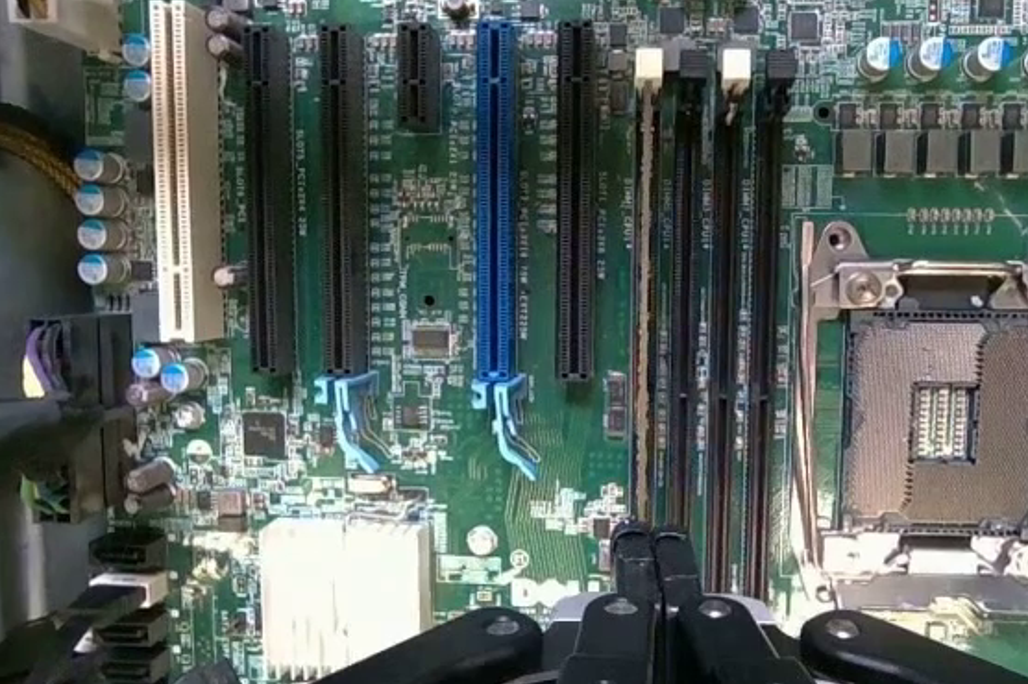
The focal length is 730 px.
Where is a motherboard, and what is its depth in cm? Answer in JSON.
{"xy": [439, 305], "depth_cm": 19.6}
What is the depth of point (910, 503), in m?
0.190
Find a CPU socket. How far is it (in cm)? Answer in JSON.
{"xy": [940, 418], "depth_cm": 18.8}
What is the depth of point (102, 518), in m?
0.205
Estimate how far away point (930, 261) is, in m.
0.182
